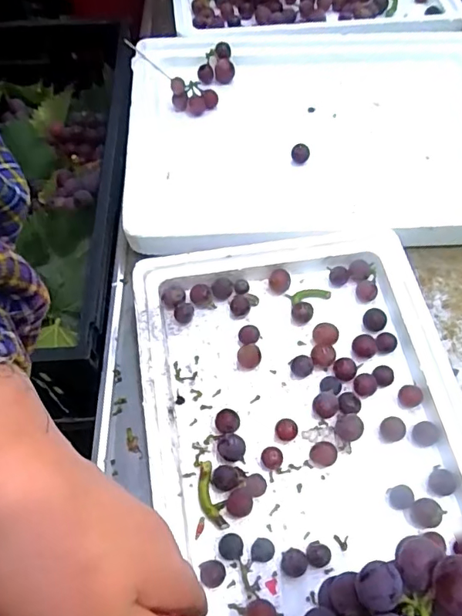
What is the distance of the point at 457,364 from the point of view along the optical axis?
0.513m

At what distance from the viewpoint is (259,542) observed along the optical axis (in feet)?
1.310

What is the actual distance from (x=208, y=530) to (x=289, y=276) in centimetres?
27.7

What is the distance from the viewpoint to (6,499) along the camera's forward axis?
158 mm

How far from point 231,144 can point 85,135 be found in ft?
0.865

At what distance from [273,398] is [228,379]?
0.050 m

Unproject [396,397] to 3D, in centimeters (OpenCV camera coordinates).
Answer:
(16.8, 9.2, 48.0)

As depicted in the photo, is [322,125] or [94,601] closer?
[94,601]

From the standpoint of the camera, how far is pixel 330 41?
2.482ft

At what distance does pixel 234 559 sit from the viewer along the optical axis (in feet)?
1.287

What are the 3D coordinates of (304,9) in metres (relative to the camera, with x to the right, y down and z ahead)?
(0.118, -0.469, 0.803)

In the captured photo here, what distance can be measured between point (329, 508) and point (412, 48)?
678 millimetres

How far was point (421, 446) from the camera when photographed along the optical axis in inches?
17.83

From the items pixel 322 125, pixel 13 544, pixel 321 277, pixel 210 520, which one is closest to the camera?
pixel 13 544

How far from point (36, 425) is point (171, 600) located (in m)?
0.095

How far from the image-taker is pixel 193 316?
532 mm

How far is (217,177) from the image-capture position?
663 millimetres

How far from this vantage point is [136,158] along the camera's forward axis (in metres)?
0.638

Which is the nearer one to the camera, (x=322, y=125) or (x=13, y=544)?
(x=13, y=544)

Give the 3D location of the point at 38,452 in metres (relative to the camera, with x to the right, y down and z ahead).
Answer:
(-0.067, 0.051, 0.171)

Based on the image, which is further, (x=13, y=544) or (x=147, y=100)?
(x=147, y=100)

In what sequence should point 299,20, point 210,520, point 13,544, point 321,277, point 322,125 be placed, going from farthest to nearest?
point 299,20, point 322,125, point 321,277, point 210,520, point 13,544

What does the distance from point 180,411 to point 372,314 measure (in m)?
0.228
